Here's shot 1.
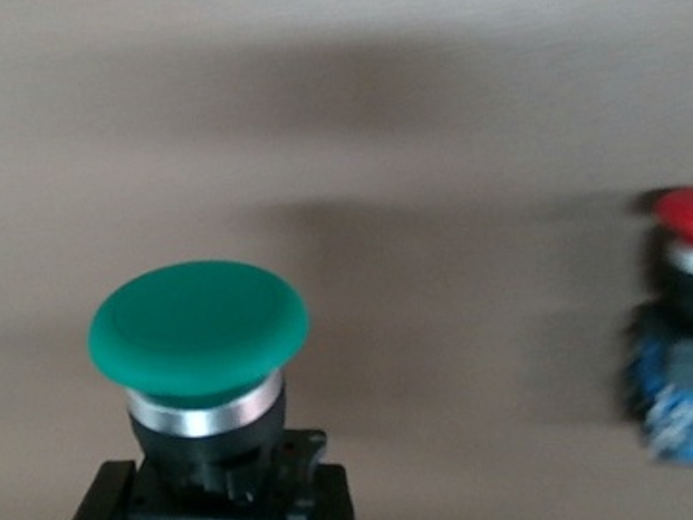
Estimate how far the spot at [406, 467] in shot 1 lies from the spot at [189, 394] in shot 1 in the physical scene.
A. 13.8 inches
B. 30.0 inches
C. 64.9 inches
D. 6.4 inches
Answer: D
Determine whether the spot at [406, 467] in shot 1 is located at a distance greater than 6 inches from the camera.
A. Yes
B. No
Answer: A
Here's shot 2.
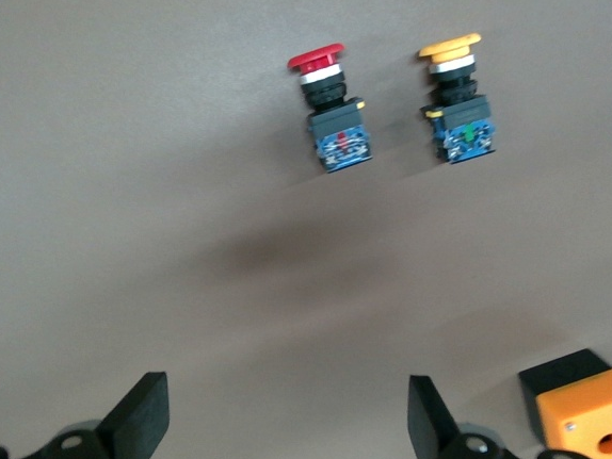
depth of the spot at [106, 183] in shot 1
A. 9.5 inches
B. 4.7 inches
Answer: A
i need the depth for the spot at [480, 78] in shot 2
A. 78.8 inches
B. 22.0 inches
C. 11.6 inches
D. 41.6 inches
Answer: C
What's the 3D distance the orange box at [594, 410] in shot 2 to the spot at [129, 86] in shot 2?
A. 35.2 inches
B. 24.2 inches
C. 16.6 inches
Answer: C
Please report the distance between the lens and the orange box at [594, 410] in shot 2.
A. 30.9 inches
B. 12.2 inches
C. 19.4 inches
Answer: B
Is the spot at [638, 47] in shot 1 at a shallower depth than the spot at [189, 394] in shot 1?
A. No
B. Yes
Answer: A
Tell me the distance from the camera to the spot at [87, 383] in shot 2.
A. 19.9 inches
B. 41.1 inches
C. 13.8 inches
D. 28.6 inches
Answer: C
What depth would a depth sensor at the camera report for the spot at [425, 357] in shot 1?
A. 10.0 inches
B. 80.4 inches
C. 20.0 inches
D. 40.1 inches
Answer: A
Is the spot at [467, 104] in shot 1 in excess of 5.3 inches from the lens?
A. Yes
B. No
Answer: A
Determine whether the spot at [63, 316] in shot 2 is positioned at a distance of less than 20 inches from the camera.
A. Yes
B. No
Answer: A
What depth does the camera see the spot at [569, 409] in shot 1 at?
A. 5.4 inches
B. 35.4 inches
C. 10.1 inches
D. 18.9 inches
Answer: C
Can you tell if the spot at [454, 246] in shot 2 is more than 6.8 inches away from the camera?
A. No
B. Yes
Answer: B
